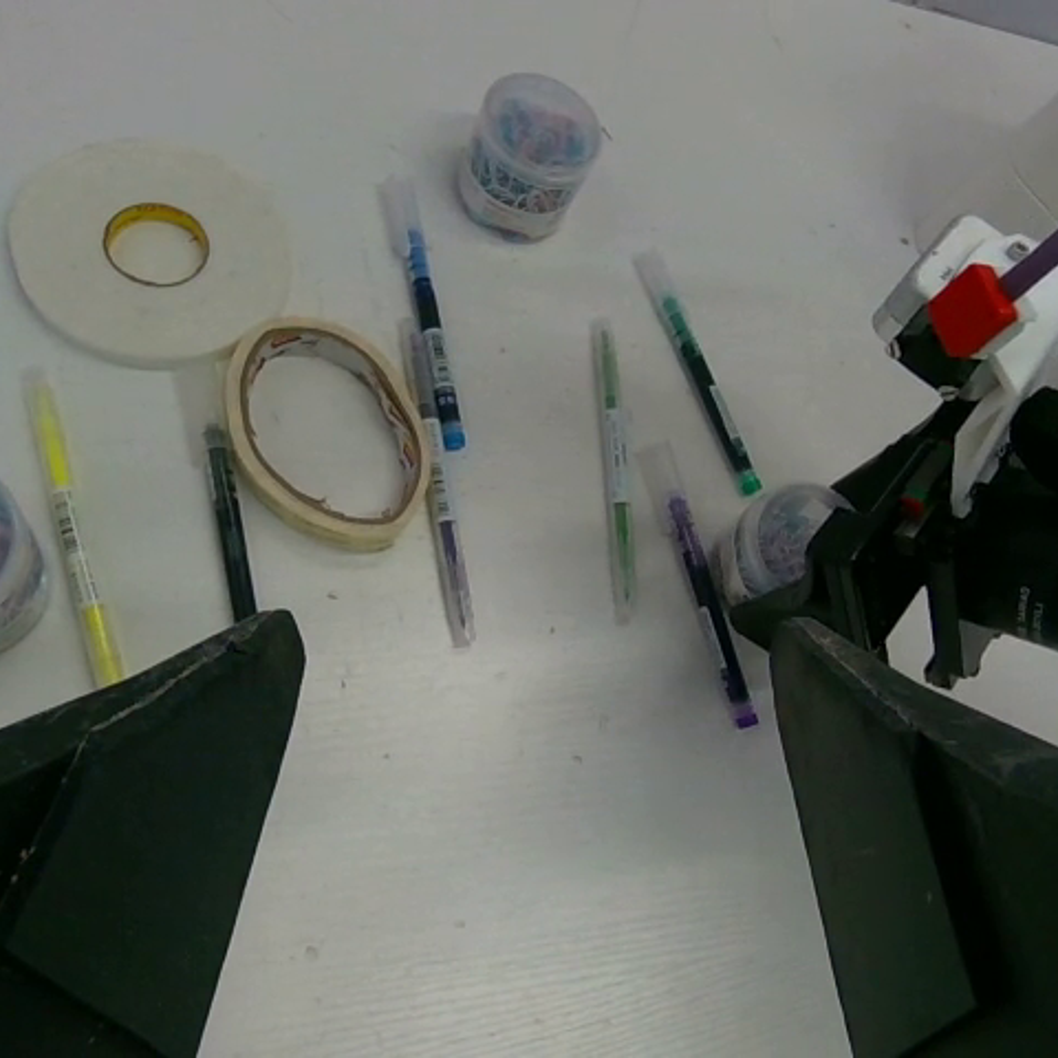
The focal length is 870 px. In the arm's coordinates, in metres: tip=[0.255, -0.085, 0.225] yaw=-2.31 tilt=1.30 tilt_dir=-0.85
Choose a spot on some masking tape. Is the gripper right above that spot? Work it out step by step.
Masking tape: pixel (294, 336)
Going straight down, the gripper lands at: (352, 779)
Error right in the image ≈ -0.045 m
Error up in the image ≈ 0.180 m
Image right, in the arm's axes = (cos(yaw), sin(yaw)) = (cos(-2.31), sin(-2.31)) = (-0.674, -0.739)
Image up, in the arm's axes = (-sin(yaw), cos(yaw)) = (0.739, -0.674)
Move = error right × image right + error up × image up = -0.045 × (-0.674, -0.739) + 0.180 × (0.739, -0.674) = (0.163, -0.088) m
New position = tip + move = (0.255, -0.085) + (0.163, -0.088) = (0.418, -0.173) m
Distance to move = √(0.163² + (-0.088)²) = 0.185 m
Lined up (within 0.02 m)? 0.185 ≥ 0.02, so no
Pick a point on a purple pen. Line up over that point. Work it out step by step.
Purple pen: pixel (655, 461)
Going straight down, the gripper lands at: (352, 779)
Error right in the image ≈ 0.130 m
Error up in the image ≈ 0.158 m
Image right, in the arm's axes = (cos(yaw), sin(yaw)) = (cos(-2.31), sin(-2.31)) = (-0.674, -0.739)
Image up, in the arm's axes = (-sin(yaw), cos(yaw)) = (0.739, -0.674)
Move = error right × image right + error up × image up = 0.130 × (-0.674, -0.739) + 0.158 × (0.739, -0.674) = (0.029, -0.203) m
New position = tip + move = (0.255, -0.085) + (0.029, -0.203) = (0.284, -0.288) m
Distance to move = √(0.029² + (-0.203)²) = 0.205 m
Lined up before the move (within 0.02 m)? 0.205 ≥ 0.02, so no
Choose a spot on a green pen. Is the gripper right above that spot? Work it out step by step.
Green pen: pixel (602, 336)
Going straight down, the gripper lands at: (352, 779)
Error right in the image ≈ 0.102 m
Error up in the image ≈ 0.221 m
Image right, in the arm's axes = (cos(yaw), sin(yaw)) = (cos(-2.31), sin(-2.31)) = (-0.674, -0.739)
Image up, in the arm's axes = (-sin(yaw), cos(yaw)) = (0.739, -0.674)
Move = error right × image right + error up × image up = 0.102 × (-0.674, -0.739) + 0.221 × (0.739, -0.674) = (0.095, -0.224) m
New position = tip + move = (0.255, -0.085) + (0.095, -0.224) = (0.350, -0.309) m
Distance to move = √(0.095² + (-0.224)²) = 0.243 m
Lined up (within 0.02 m)? 0.243 ≥ 0.02, so no
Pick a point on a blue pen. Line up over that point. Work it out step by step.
Blue pen: pixel (400, 203)
Going straight down, the gripper lands at: (352, 779)
Error right in the image ≈ -0.006 m (measured in the arm's xy plane; from this camera angle, the point appears right of the landing spot)
Error up in the image ≈ 0.271 m
Image right, in the arm's axes = (cos(yaw), sin(yaw)) = (cos(-2.31), sin(-2.31)) = (-0.674, -0.739)
Image up, in the arm's axes = (-sin(yaw), cos(yaw)) = (0.739, -0.674)
Move = error right × image right + error up × image up = -0.006 × (-0.674, -0.739) + 0.271 × (0.739, -0.674) = (0.204, -0.178) m
New position = tip + move = (0.255, -0.085) + (0.204, -0.178) = (0.459, -0.263) m
Distance to move = √(0.204² + (-0.178)²) = 0.271 m
Lined up before the move (within 0.02 m)? 0.271 ≥ 0.02, so no
